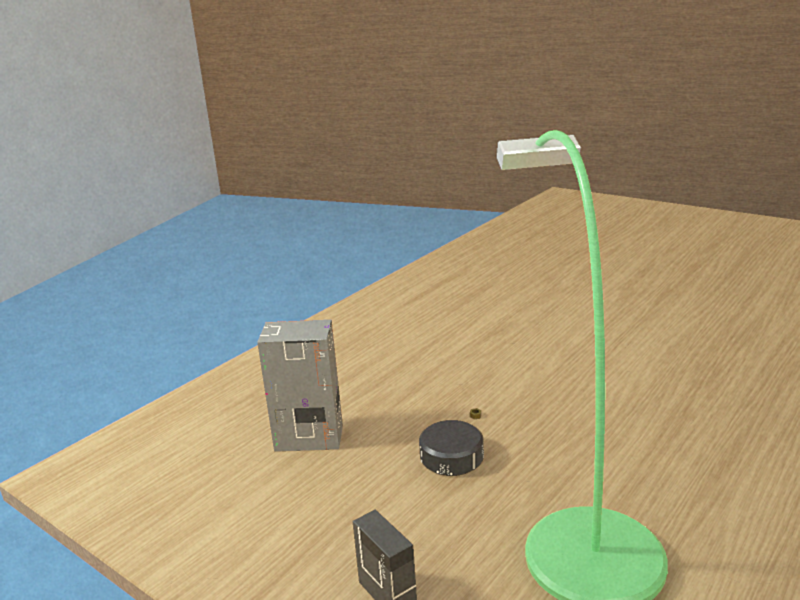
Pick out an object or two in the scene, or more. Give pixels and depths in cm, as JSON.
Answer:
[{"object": "can", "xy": [451, 447], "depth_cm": 96.5}]

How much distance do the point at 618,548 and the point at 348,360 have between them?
0.584m

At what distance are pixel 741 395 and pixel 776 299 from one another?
372 mm

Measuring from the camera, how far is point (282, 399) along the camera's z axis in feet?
3.291

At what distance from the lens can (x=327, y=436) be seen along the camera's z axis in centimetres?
102.6

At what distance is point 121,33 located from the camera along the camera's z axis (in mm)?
3813

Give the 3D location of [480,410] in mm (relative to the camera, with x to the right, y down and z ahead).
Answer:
(117, 160, 1088)

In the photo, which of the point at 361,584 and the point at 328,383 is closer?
the point at 361,584

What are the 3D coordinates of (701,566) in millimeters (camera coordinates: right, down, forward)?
(323, 285, 803)

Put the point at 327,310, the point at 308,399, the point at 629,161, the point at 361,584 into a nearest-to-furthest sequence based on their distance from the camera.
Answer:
the point at 361,584 → the point at 308,399 → the point at 327,310 → the point at 629,161

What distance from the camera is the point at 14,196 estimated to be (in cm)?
332.6

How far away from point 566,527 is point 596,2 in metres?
3.179

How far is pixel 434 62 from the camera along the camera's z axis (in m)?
3.874

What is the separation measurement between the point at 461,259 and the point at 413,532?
0.871m

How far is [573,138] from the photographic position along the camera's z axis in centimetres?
86.4

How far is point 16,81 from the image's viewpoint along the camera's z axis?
3.274 meters

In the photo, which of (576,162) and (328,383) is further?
(328,383)

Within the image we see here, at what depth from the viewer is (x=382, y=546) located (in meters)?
0.737
